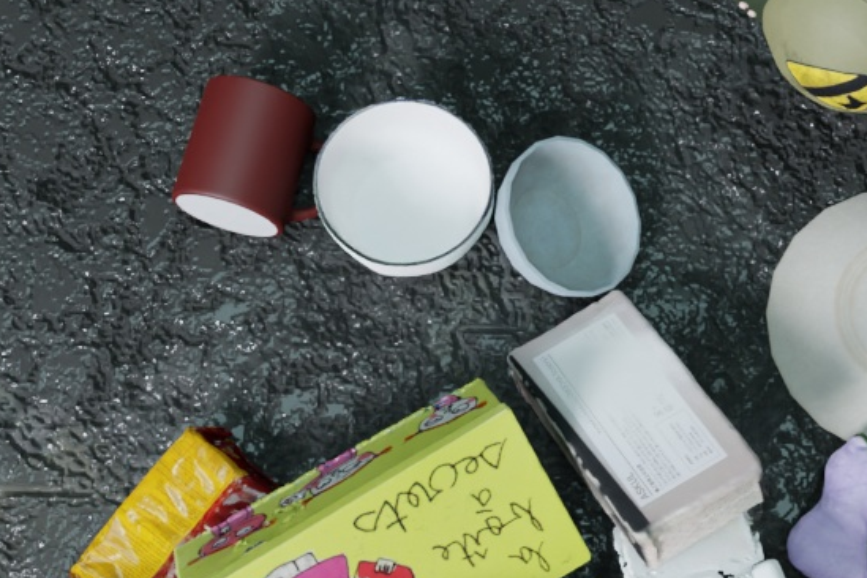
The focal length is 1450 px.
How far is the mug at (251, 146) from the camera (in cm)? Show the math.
Opposite edges: (242, 77), (242, 235)
True span ≈ 10.5 cm
Span in the image = 235 - 77 = 158 px
Depth = focal length × true span / span in the image = 1450 × 10.5 / 158 = 96.4 cm
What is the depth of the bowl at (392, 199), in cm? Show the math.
Opposite edges: (312, 190), (494, 190)
True span ≈ 12.0 cm
Span in the image = 494 - 312 = 182 px
Depth = focal length × true span / span in the image = 1450 × 12.0 / 182 = 95.6 cm
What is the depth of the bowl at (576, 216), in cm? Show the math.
Opposite edges: (567, 136), (567, 297)
True span ≈ 10.7 cm
Span in the image = 297 - 136 = 161 px
Depth = focal length × true span / span in the image = 1450 × 10.7 / 161 = 96.4 cm
